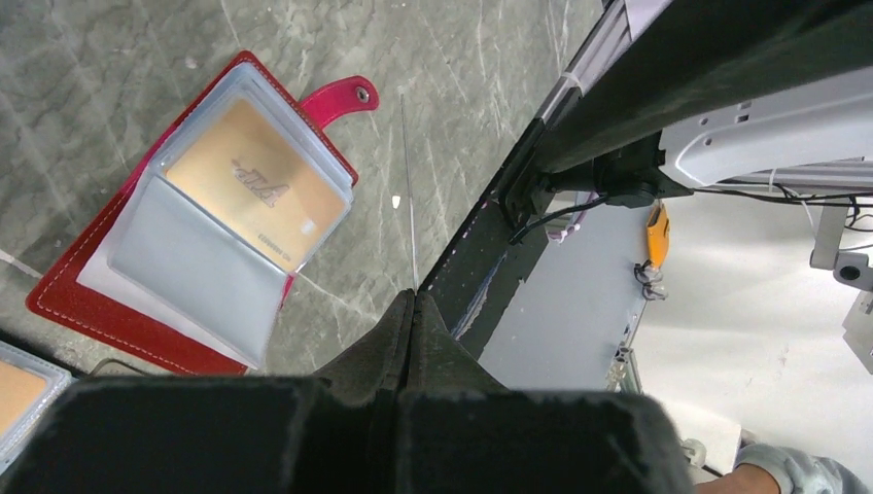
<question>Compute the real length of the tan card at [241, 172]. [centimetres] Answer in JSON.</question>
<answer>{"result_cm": 8}</answer>
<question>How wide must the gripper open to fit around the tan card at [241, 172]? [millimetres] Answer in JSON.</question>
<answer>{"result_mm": 54}</answer>
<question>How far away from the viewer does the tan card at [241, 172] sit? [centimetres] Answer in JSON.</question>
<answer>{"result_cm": 23}</answer>
